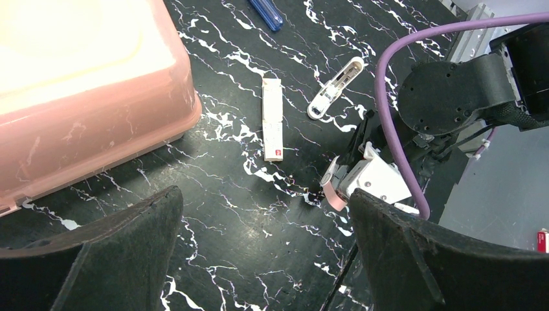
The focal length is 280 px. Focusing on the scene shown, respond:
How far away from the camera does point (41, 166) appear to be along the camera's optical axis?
213 mm

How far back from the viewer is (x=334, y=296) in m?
0.421

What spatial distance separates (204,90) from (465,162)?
0.504 meters

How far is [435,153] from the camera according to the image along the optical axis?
1.662 ft

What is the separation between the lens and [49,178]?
0.234 metres

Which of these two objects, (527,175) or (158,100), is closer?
(158,100)

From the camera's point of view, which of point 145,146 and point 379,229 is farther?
point 145,146

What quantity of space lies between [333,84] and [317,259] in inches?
10.72

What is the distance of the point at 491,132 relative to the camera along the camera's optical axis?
56.2 centimetres

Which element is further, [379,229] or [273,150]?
[273,150]

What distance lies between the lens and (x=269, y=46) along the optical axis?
1.472ft

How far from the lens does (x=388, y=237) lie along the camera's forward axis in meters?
0.101

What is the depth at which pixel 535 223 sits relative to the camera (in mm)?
574

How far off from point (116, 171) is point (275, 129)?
8.59 inches

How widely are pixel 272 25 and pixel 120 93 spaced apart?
330mm

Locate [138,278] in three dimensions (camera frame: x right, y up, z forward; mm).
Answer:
(-47, -43, 100)

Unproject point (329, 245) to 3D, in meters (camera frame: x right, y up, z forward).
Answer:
(0.093, -0.133, 0.429)
